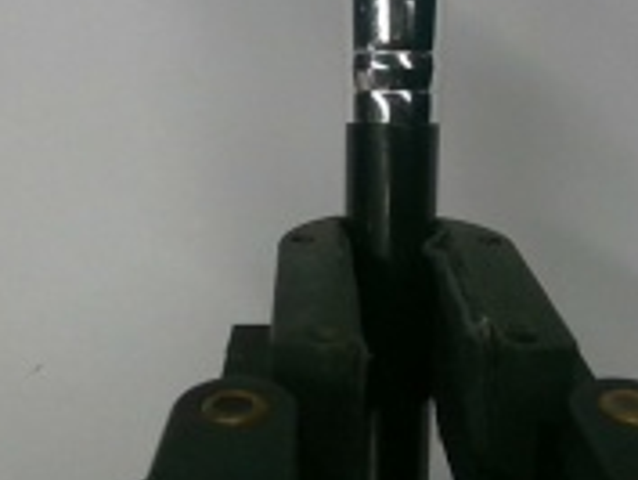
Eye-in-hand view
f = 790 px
Pixel [373, 131] and pixel [225, 276]: which is further from the camera? Tell me briefly.
Of pixel [373, 131] and pixel [225, 276], the more remote from the camera is pixel [225, 276].
how far is pixel [225, 276] from pixel [149, 258] in real life
[inches] Tell me briefly.
Pixel [149, 258] and pixel [225, 276] sit about 0.6 inches from each other.
How far away from the viewer does pixel [596, 153] sit in inches? Tell me briefly.
Pixel [596, 153] appears at a camera distance of 5.7 inches.
What distance separates pixel [603, 474] from the camera in inches? Tell me briefly.
From the viewpoint of this photo, pixel [603, 474] is 2.4 inches away.
